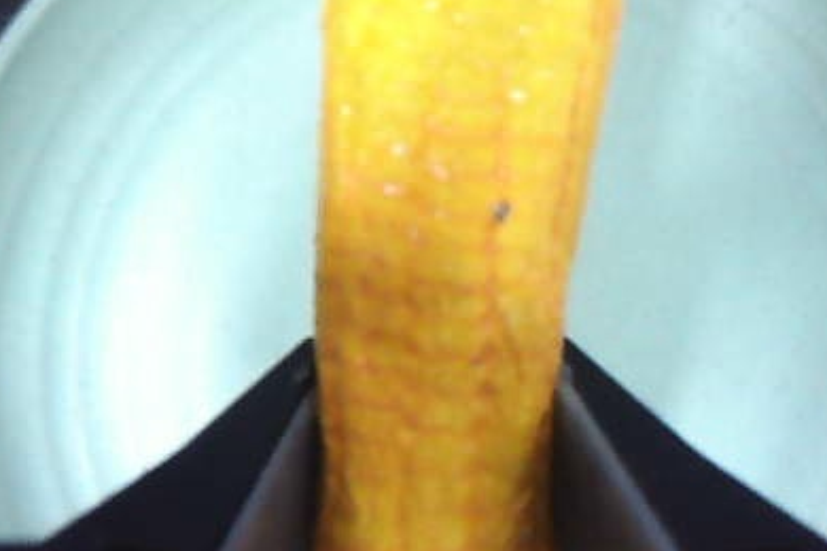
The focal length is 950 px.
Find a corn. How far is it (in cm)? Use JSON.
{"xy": [461, 246], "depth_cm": 10.1}
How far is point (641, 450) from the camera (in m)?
0.099
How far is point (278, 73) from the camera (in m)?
0.187
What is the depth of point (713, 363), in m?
0.184
